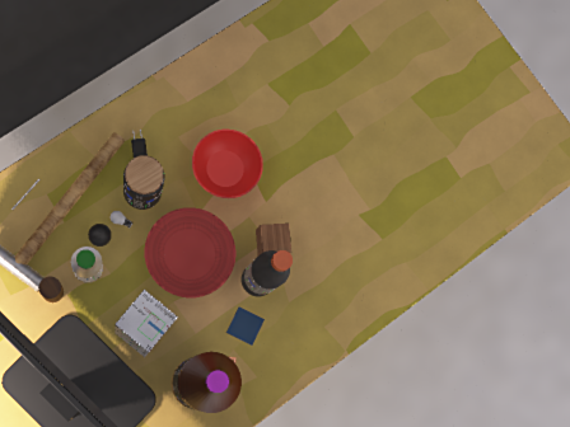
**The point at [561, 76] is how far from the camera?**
~2.43 m.

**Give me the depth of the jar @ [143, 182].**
~1.34 m.

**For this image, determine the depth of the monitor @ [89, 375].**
~1.37 m.

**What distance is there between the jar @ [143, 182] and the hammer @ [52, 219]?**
~0.18 m.

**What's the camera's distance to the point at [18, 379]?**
~1.35 m.

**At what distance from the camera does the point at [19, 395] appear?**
~1.34 m.

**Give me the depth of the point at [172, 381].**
~1.38 m.

